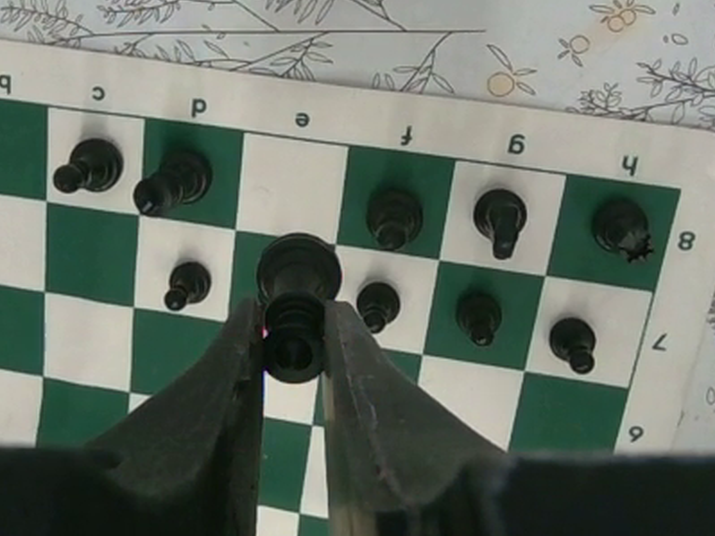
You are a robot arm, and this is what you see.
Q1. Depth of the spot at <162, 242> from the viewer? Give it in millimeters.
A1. 286 mm

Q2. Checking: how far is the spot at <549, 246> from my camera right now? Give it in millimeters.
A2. 274 mm

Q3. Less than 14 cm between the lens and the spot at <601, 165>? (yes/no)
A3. no

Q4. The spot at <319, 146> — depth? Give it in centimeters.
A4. 26.9 cm

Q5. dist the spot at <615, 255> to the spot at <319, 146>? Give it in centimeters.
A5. 10.8 cm

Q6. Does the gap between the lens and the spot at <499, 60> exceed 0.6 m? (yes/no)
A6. no

